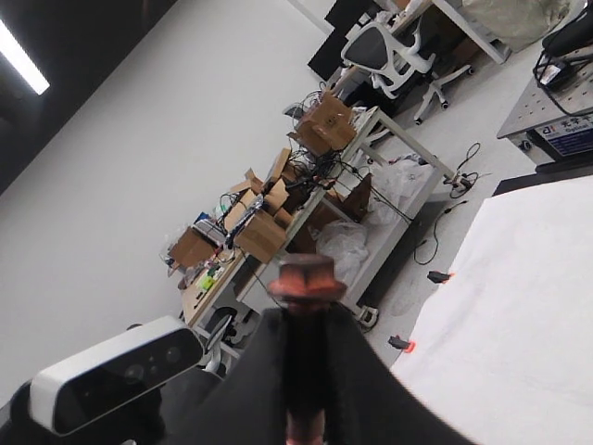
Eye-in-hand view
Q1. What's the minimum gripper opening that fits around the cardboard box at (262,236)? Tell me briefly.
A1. Somewhere near 0.7 feet.

